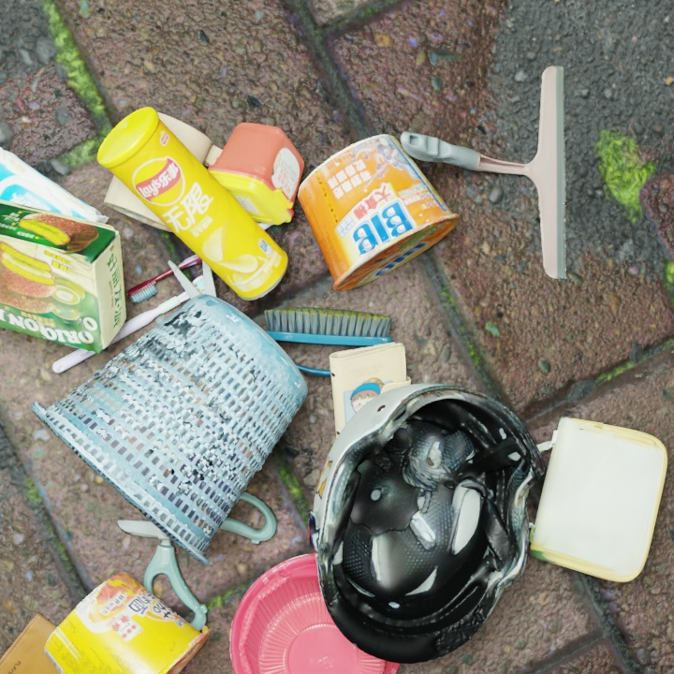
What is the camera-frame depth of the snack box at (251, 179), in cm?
90.5
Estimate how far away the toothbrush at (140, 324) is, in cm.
92.5
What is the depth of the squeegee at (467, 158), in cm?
92.9
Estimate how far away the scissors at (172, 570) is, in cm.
92.9
